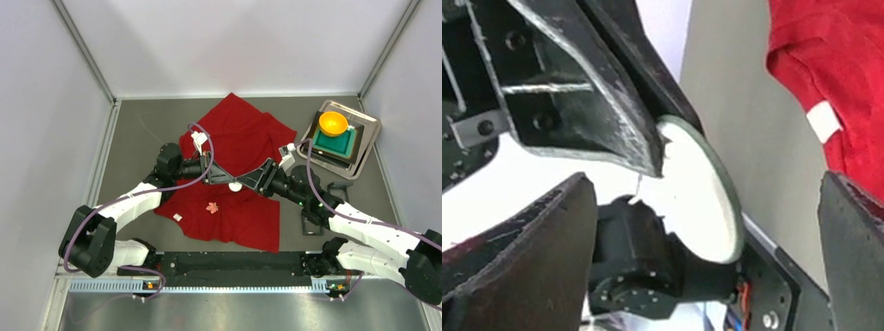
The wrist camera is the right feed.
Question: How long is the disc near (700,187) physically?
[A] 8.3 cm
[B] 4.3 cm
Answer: B

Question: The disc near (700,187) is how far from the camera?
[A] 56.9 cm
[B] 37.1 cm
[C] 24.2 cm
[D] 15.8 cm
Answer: D

